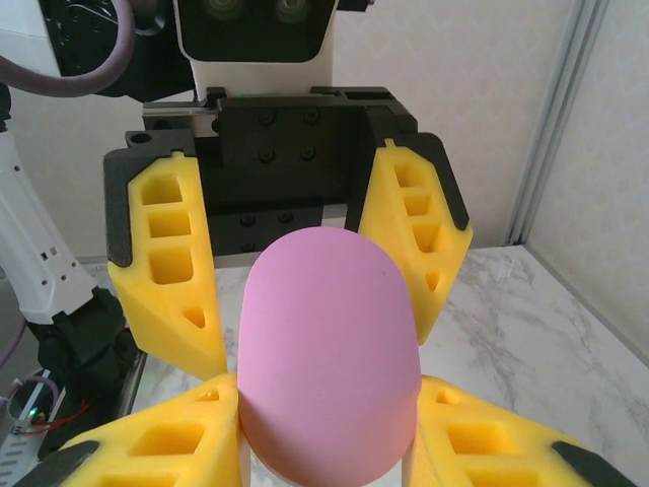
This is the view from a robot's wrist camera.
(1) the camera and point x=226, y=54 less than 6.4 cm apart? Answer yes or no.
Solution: No
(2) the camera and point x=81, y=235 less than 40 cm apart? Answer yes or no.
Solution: No
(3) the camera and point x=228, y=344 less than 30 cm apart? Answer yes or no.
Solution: No
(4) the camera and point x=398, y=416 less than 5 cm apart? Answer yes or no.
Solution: No
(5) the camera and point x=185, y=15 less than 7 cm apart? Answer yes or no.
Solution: No
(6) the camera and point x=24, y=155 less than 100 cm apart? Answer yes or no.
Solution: Yes
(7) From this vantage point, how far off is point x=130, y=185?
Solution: 11.2 cm
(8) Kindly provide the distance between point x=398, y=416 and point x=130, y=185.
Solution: 9.2 cm
